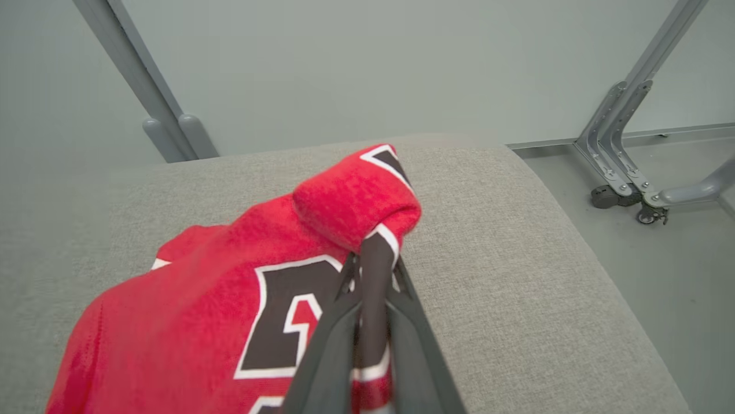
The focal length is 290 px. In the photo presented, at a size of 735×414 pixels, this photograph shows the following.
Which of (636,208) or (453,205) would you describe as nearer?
(453,205)

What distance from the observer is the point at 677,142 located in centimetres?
87.6

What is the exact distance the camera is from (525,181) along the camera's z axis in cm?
30.0

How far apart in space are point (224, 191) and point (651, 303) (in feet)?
2.66

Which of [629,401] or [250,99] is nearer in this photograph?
[629,401]

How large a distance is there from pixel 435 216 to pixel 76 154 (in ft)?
2.53

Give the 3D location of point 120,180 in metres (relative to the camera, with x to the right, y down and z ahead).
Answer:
(-0.249, -0.027, 0.283)

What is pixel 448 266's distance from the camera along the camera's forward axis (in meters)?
0.22

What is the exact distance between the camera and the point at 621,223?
0.69 metres

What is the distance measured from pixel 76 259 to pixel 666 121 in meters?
1.24

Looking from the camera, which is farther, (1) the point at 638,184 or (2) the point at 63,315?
(1) the point at 638,184

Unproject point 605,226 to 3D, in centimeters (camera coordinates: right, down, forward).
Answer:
(58.2, 4.6, 68.6)

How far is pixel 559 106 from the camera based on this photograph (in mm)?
699

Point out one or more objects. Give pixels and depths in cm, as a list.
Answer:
- floor [662, 277]: 59.3 cm

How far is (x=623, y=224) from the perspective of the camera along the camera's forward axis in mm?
687

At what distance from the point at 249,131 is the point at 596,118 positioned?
848mm

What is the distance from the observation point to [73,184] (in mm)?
280

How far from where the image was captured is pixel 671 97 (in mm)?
715
